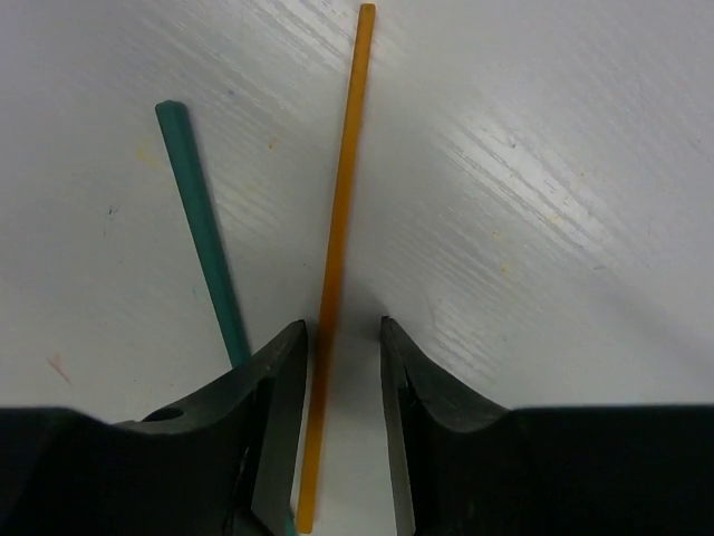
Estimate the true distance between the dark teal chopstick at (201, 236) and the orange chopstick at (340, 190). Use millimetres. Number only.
44
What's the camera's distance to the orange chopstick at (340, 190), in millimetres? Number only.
128
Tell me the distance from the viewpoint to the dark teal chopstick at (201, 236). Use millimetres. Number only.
132
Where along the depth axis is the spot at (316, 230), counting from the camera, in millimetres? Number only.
133
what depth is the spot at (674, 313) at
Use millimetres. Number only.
144
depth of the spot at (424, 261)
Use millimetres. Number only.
137
